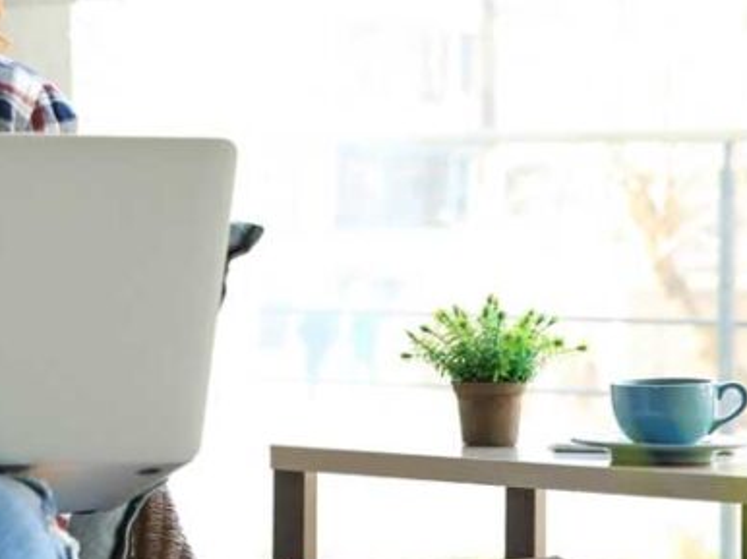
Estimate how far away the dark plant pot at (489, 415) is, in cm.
248.6
